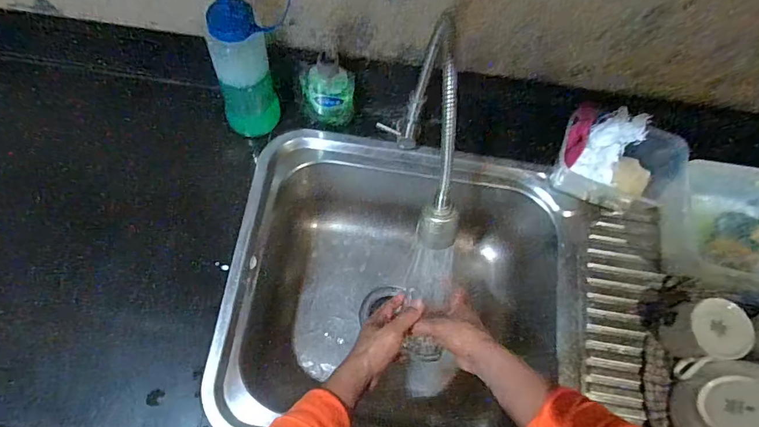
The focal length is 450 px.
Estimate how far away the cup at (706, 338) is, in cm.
61.0
